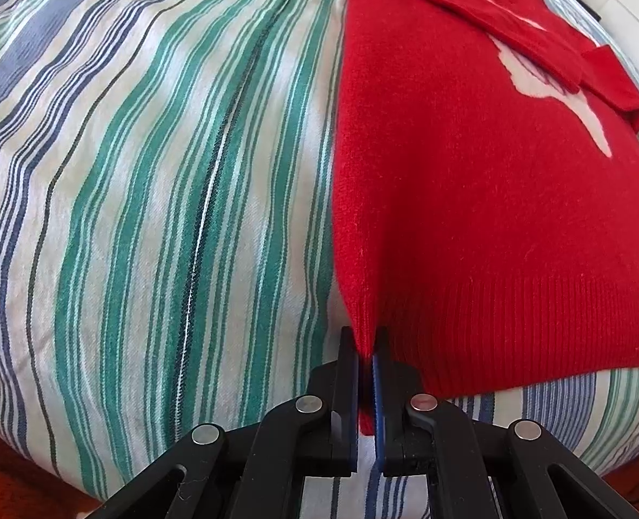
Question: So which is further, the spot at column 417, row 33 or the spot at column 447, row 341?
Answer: the spot at column 417, row 33

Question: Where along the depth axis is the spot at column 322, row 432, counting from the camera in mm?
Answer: 73 millimetres

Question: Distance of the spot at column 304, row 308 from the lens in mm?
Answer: 103 millimetres

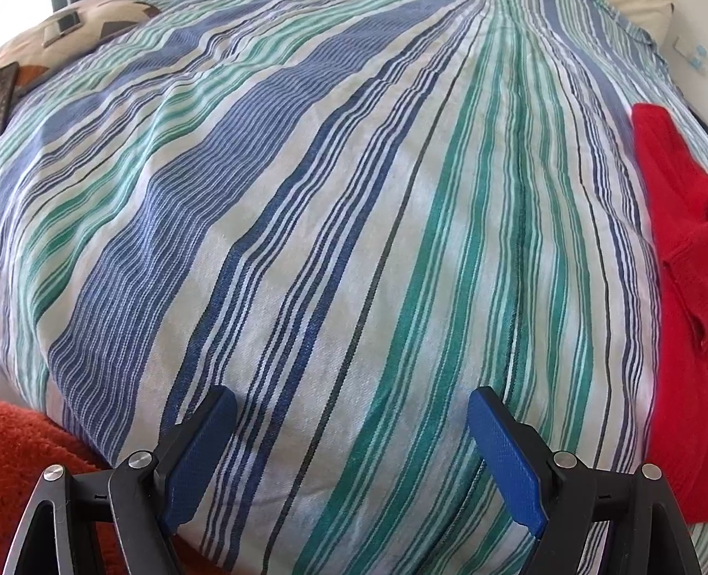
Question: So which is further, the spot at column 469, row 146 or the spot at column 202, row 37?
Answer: the spot at column 202, row 37

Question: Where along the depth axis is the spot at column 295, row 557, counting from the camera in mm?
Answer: 94 millimetres

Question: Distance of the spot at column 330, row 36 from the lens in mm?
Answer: 264 millimetres

